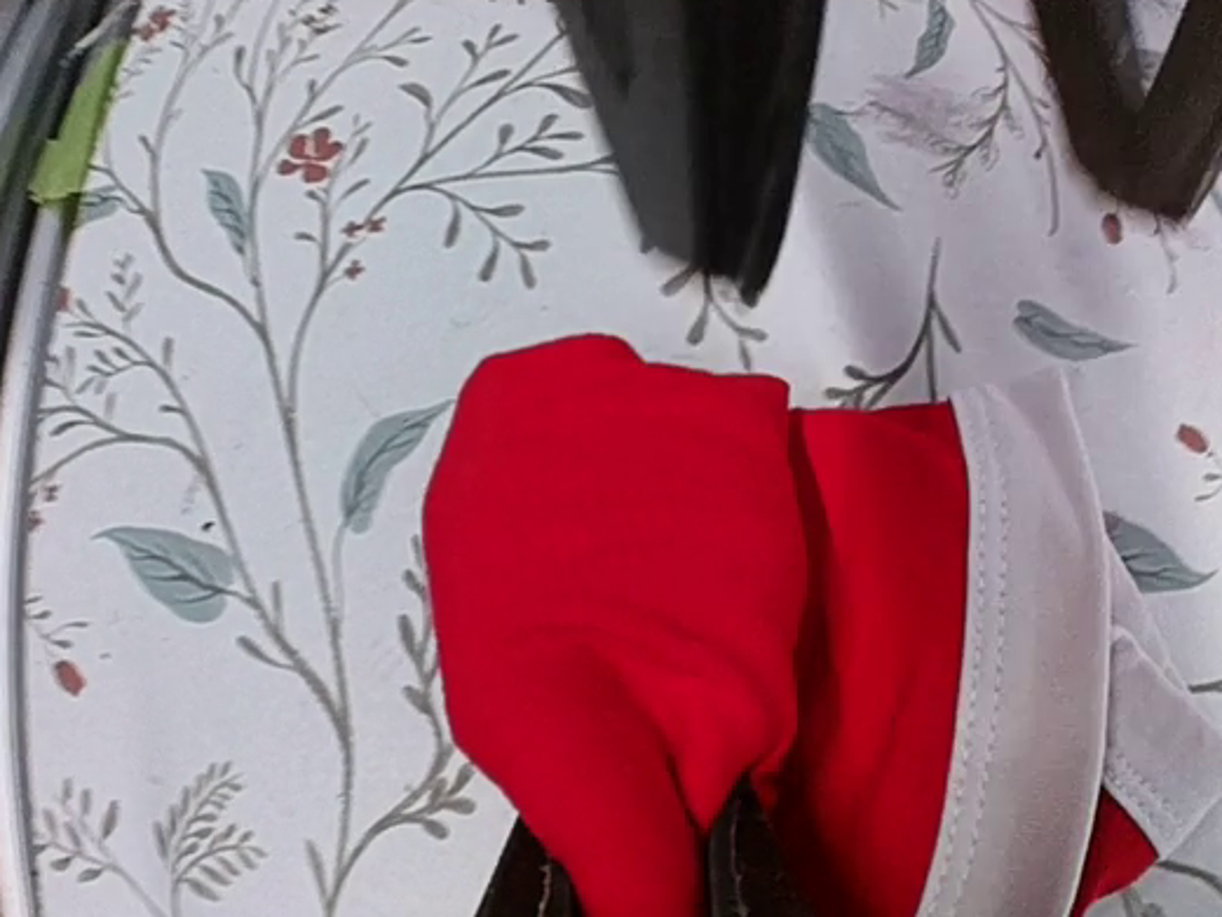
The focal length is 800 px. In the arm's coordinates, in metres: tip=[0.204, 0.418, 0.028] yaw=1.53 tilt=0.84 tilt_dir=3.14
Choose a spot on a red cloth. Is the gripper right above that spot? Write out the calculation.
Red cloth: pixel (679, 561)
Going straight down, the gripper lands at: (649, 804)
Gap right in the image ≈ 0.006 m
Gap up in the image ≈ 0.030 m
Image right, in the arm's axes = (cos(yaw), sin(yaw)) = (cos(1.53), sin(1.53)) = (0.041, 0.999)
Image up, in the arm's axes = (-sin(yaw), cos(yaw)) = (-0.999, 0.041)
Move = gap right × image right + gap up × image up = 0.006 × (0.041, 0.999) + 0.030 × (-0.999, 0.041) = (-0.030, 0.007) m
New position = tip + move = (0.204, 0.418) + (-0.030, 0.007) = (0.174, 0.425) m
Distance to move = √((-0.030)² + 0.007²) = 0.031 m
Lined up (within 0.02 m)? 0.031 ≥ 0.02, so no
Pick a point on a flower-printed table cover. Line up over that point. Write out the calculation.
Flower-printed table cover: pixel (355, 198)
Going straight down, the gripper lands at: (649, 804)
Gap right in the image ≈ -0.058 m
Gap up in the image ≈ 0.116 m
Image right, in the arm's axes = (cos(yaw), sin(yaw)) = (cos(1.53), sin(1.53)) = (0.041, 0.999)
Image up, in the arm's axes = (-sin(yaw), cos(yaw)) = (-0.999, 0.041)
Move = gap right × image right + gap up × image up = -0.058 × (0.041, 0.999) + 0.116 × (-0.999, 0.041) = (-0.118, -0.053) m
New position = tip + move = (0.204, 0.418) + (-0.118, -0.053) = (0.086, 0.365) m
Distance to move = √((-0.118)² + (-0.053)²) = 0.129 m
Lined up before the move (within 0.02 m)? 0.129 ≥ 0.02, so no
